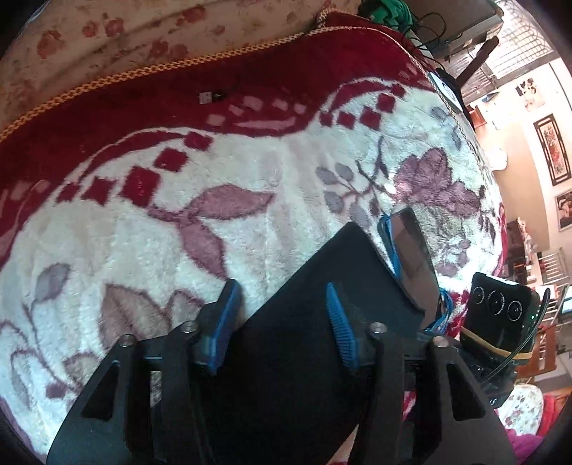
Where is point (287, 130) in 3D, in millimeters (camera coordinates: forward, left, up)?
(206, -5, 106)

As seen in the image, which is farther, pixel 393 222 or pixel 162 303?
pixel 393 222

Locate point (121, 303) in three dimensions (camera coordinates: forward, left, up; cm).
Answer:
(8.8, 8.4, -3.6)

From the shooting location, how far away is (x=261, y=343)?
11.0 cm

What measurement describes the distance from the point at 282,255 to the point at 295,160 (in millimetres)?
93

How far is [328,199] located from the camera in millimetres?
188

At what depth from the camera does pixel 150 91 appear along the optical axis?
148mm

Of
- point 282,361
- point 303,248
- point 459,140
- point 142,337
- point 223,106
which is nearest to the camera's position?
point 142,337

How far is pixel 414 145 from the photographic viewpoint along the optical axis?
0.725 ft

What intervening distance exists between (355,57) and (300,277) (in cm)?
28.1

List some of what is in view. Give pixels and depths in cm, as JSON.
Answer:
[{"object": "cream-and-maroon floral plush blanket", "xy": [250, 200], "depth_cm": 15.0}]

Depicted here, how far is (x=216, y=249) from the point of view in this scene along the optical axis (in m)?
0.126

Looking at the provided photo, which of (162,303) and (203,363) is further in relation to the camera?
(162,303)

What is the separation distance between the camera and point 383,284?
149 millimetres

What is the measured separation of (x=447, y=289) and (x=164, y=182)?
1.110 ft

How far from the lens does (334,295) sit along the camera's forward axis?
107 millimetres

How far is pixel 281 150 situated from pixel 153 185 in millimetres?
112

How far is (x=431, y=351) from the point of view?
6.2 cm
